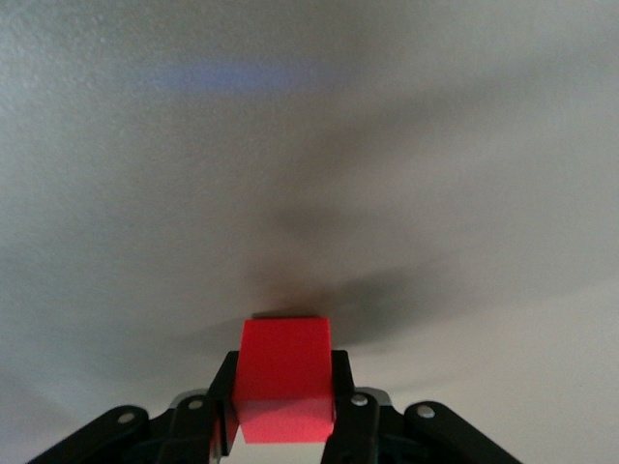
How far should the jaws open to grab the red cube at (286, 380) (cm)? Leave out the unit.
3.5
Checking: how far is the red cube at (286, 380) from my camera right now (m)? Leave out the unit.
0.133
